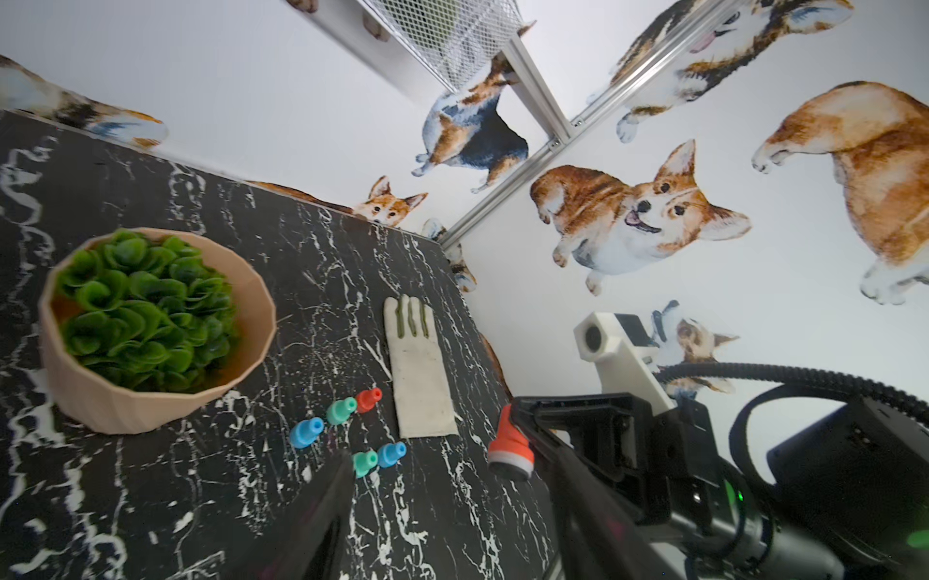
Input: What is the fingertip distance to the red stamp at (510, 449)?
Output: I estimate 11.6 centimeters.
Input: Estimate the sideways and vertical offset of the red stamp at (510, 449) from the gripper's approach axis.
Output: Shift 3.4 centimeters to the right and 8.5 centimeters down.
